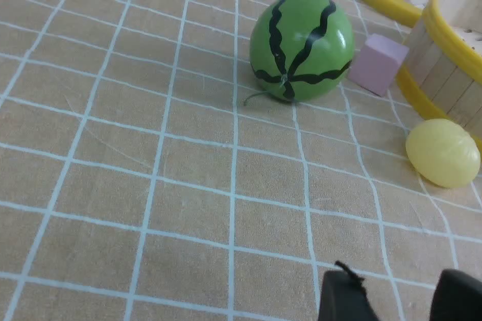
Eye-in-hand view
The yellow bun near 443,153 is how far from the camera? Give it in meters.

Around 0.326 m.

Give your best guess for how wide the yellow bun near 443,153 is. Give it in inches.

2.1 in or so.

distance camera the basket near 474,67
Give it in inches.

14.2 in or so.

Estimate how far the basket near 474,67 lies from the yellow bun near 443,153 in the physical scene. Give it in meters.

That's roughly 0.088 m.

